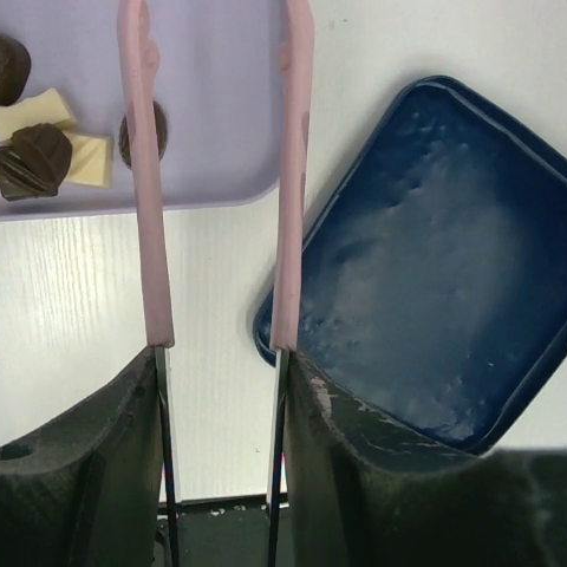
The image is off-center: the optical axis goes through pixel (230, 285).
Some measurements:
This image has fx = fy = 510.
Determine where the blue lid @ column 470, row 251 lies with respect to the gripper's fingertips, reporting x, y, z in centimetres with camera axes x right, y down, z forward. (14.7, -3.9, 15.7)
